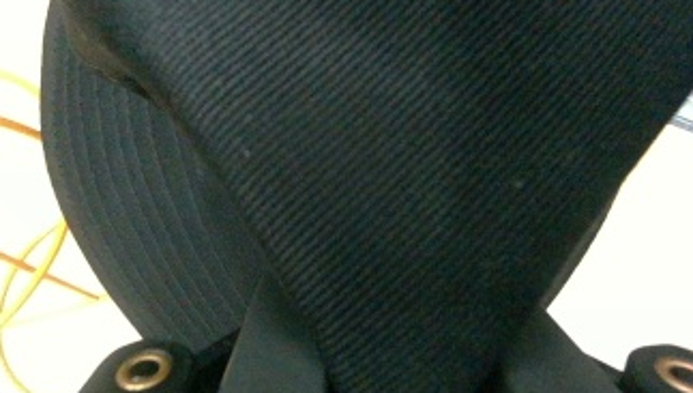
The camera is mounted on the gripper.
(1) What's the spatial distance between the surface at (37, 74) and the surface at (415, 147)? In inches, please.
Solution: Around 20.0 in.
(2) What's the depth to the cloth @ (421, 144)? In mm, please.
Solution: I'd say 59 mm.
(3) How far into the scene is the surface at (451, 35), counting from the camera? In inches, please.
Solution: Somewhere near 2.3 in.
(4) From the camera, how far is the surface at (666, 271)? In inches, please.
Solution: Its depth is about 14.5 in.
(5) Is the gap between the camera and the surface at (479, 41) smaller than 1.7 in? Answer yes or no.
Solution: No
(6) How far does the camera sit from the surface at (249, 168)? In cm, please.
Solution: The depth is 6.0 cm.
